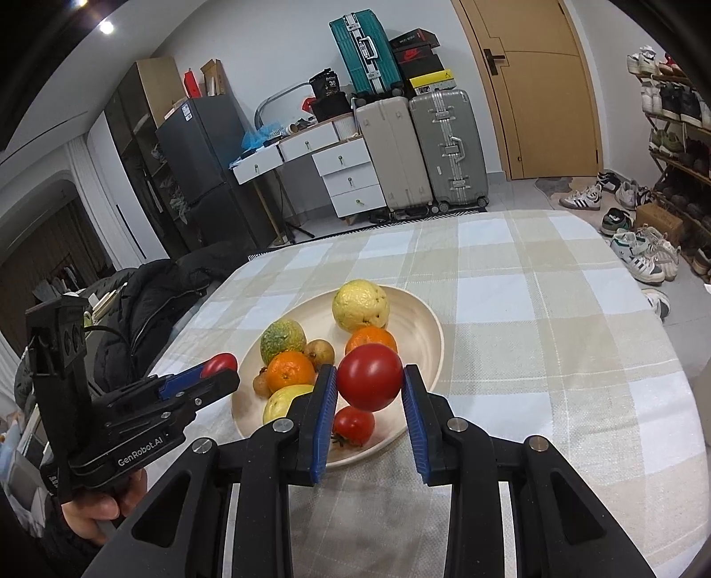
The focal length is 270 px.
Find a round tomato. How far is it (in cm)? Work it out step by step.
Position in the image: (369, 376)
Opposite edges: (355, 407), (385, 345)
Size in pixels = √((385 − 355)² + (407 − 345)²) = 69 px
Real size ≈ 3.1 cm
Distance from the camera = focal length × real size ÷ size in pixels = 270 × 3.1 ÷ 69 = 12.1 cm
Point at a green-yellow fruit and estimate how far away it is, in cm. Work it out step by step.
Position in the image: (361, 303)
Opposite edges: (332, 310), (388, 300)
Size in pixels = √((388 − 332)² + (310 − 300)²) = 57 px
Real size ≈ 5.1 cm
Distance from the camera = focal length × real size ÷ size in pixels = 270 × 5.1 ÷ 57 = 24.2 cm
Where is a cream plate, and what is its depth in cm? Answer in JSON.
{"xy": [413, 323], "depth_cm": 25.1}
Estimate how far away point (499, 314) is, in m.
0.237
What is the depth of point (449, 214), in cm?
150.2
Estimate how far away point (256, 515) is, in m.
0.043
